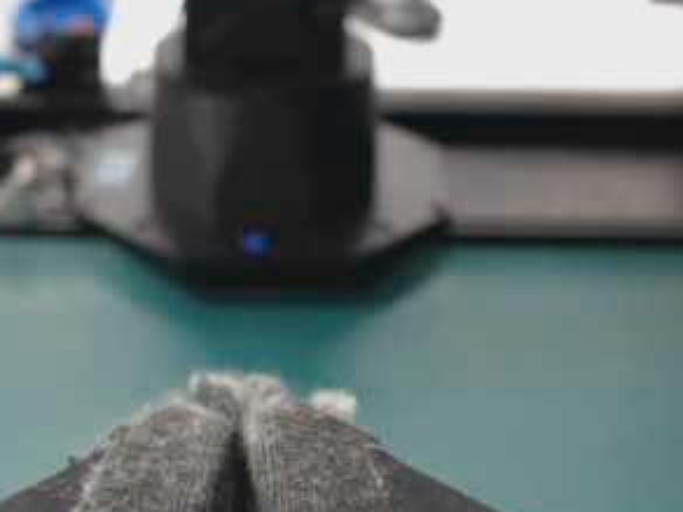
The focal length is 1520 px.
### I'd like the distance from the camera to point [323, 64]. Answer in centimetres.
about 74.7 cm

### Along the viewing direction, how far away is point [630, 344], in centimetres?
about 75.5 cm

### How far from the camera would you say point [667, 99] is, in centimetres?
about 99.8 cm

